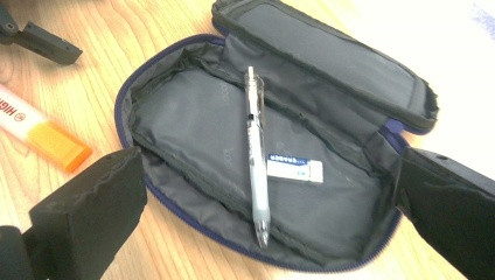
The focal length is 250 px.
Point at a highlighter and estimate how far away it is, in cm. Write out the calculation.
Position in the image: (40, 132)
Endpoints: (28, 145), (47, 117)
Apparent size = sqrt((47 - 28)^2 + (145 - 117)^2) = 34 px
Real size: about 2.4 cm
Depth = focal length * real size / apparent size = 250 * 2.4 / 34 = 17.6 cm
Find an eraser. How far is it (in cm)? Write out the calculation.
Position in the image: (295, 169)
Endpoints: (268, 165), (322, 172)
Apparent size = sqrt((322 - 268)^2 + (172 - 165)^2) = 54 px
Real size: about 4.2 cm
Depth = focal length * real size / apparent size = 250 * 4.2 / 54 = 19.4 cm
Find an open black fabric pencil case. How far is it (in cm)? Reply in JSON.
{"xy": [193, 123], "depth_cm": 20.7}
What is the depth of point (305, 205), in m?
0.187
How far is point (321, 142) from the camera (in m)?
0.216
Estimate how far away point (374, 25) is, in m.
0.301
